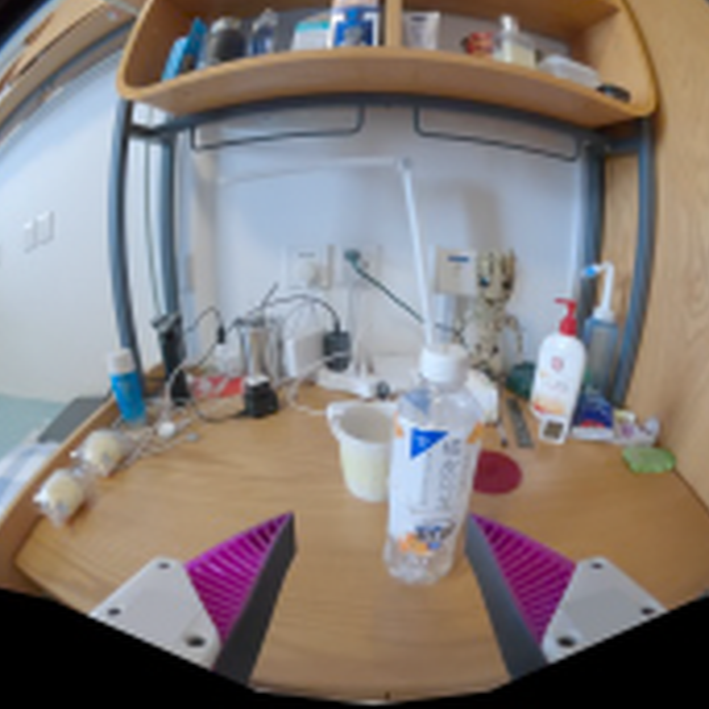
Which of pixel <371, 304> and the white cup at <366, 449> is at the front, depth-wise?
white cup at <366, 449>
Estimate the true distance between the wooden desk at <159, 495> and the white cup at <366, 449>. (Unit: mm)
262
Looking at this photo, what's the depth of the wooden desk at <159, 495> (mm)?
367
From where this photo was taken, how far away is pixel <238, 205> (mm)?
641
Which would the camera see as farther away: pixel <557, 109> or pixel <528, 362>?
pixel <528, 362>
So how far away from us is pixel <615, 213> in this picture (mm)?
516
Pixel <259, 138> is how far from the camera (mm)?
486
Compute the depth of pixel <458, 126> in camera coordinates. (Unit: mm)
571
